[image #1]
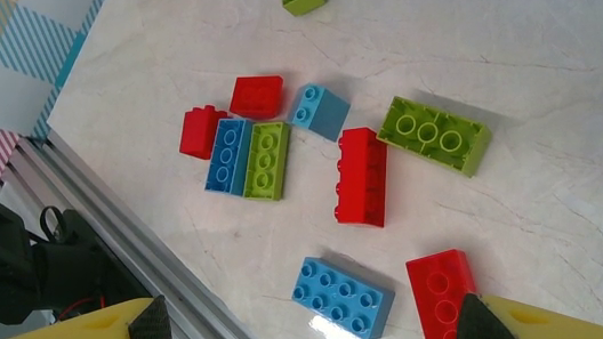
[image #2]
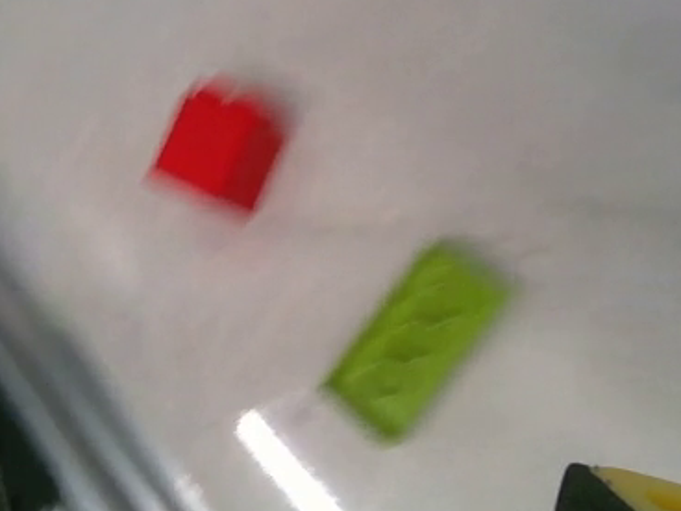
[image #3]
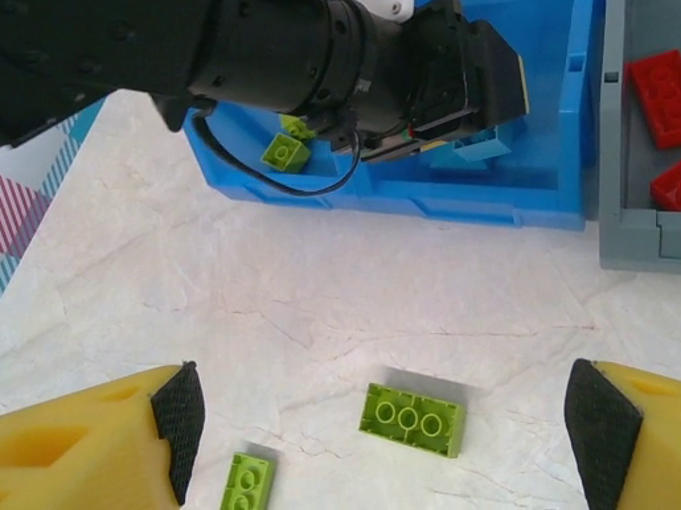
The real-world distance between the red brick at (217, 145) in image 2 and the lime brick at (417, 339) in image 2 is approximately 9.6 cm.
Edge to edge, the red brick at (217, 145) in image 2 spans 4.2 cm.
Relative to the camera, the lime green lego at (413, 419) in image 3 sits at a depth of 33.3 cm.
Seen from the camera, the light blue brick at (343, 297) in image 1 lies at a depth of 28.6 cm.
